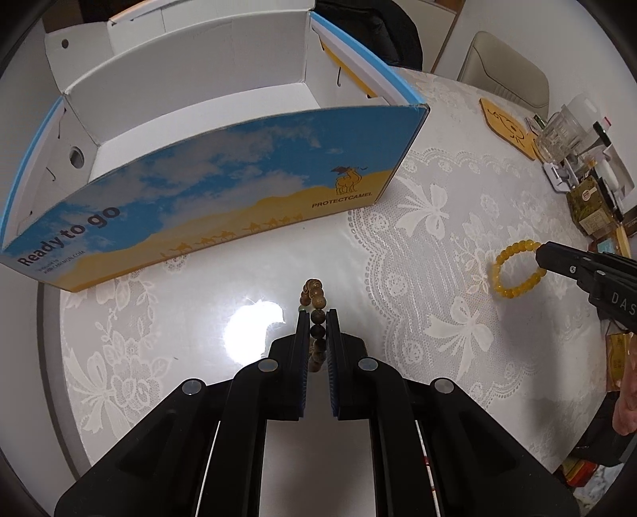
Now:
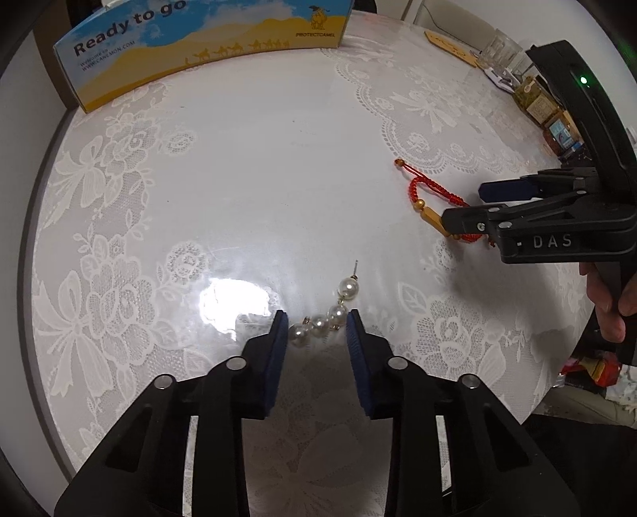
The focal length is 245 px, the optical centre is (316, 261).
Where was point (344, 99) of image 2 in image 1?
hidden
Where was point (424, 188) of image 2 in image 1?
hidden
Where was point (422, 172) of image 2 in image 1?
hidden
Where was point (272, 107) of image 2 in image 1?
hidden
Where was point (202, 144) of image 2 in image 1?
hidden
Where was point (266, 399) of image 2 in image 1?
on the gripper
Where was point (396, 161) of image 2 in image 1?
hidden
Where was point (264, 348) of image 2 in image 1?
on the gripper
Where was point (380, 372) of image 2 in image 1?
on the gripper
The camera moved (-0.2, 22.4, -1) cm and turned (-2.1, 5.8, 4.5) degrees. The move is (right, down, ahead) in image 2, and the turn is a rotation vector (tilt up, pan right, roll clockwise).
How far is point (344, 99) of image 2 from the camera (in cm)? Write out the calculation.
Same point in image 1: hidden, so can't triangulate
Estimated depth ≈ 19.5 cm
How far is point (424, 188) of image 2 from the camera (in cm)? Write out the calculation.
Same point in image 1: hidden, so can't triangulate
Estimated depth ≈ 17.6 cm
